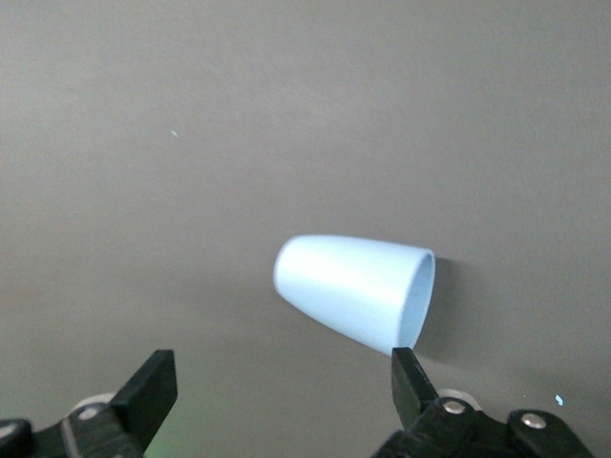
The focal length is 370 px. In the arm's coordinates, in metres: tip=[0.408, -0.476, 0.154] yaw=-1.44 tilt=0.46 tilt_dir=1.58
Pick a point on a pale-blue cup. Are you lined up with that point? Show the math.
Pale-blue cup: pixel (366, 288)
Where the gripper would land: (351, 322)
Gap right in the image: about 0.010 m
Gap up in the image: about 0.023 m
Image right, in the arm's axes = (cos(yaw), sin(yaw)) = (cos(-1.44), sin(-1.44)) = (0.130, -0.991)
Image up, in the arm's axes = (-sin(yaw), cos(yaw)) = (0.991, 0.130)
Move = gap right * image right + gap up * image up = 0.010 * (0.130, -0.991) + 0.023 * (0.991, 0.130) = (0.024, -0.007) m
Target = tip + move = (0.408, -0.476) + (0.024, -0.007) = (0.432, -0.483) m
Distance to move = sqrt(0.024^2 + (-0.007)^2) = 0.025 m
Lined up (within 0.02 m)? 0.025 >= 0.02, so no
